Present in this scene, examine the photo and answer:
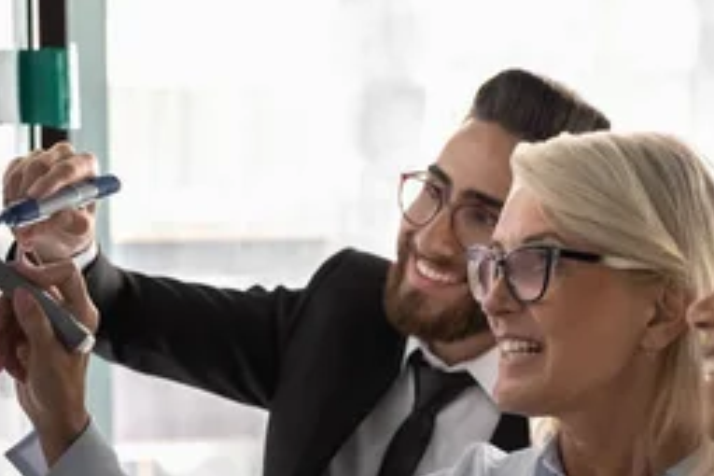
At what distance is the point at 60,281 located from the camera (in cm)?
164

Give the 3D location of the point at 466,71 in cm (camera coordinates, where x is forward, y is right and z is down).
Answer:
(263, 15, -22)

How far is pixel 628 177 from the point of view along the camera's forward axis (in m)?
1.55

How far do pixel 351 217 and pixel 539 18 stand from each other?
370 mm

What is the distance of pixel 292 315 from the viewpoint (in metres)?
2.14

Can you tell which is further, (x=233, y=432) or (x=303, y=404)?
(x=233, y=432)

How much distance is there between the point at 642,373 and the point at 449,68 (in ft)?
3.68

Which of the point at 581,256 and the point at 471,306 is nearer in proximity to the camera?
the point at 581,256

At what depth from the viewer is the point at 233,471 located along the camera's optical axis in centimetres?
262

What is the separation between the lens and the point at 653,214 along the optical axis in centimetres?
156

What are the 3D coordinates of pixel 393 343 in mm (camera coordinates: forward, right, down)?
(2012, 38, 109)

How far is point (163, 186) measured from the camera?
8.55 feet

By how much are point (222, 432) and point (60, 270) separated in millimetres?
1005

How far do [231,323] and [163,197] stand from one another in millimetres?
509

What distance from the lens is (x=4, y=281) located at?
1.51 metres

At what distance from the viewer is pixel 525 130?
1.93 meters

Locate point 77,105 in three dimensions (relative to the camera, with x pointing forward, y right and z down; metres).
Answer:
(2.36, -0.34, -0.16)

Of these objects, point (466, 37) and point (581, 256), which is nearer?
point (581, 256)

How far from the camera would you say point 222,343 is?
6.98ft

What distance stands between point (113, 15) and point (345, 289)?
2.26ft

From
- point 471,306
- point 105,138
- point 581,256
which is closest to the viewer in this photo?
point 581,256

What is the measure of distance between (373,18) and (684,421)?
118 centimetres

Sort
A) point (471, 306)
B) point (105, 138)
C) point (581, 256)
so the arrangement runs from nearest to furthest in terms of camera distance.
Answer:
point (581, 256), point (471, 306), point (105, 138)
